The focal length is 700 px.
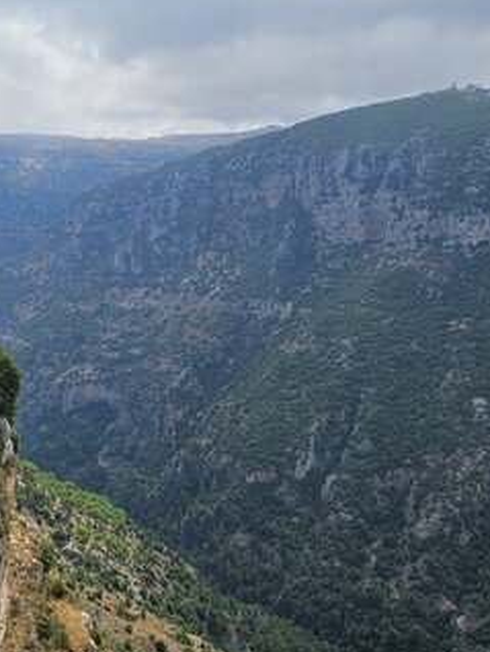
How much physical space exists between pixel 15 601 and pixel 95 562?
43.7m

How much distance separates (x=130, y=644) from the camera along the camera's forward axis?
184ft

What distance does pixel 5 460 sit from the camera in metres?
37.2

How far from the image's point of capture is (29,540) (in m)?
41.9

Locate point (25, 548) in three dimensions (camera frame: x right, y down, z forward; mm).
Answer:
(-12787, 13002, 39837)

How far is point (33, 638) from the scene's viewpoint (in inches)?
1258

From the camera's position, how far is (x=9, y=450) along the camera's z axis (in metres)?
38.3

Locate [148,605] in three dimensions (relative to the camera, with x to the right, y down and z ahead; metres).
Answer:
(-10.88, 31.60, 77.27)

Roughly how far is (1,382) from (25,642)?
1477 centimetres

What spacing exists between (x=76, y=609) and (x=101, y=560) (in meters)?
40.9

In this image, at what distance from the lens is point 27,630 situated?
3223 centimetres

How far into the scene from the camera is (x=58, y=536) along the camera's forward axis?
7412cm

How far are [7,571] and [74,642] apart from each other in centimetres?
492

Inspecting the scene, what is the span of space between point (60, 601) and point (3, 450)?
30.2ft

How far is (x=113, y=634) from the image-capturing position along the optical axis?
56073mm

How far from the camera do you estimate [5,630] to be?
3119 centimetres

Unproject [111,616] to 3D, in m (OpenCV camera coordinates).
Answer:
(-11.60, 25.27, 59.46)
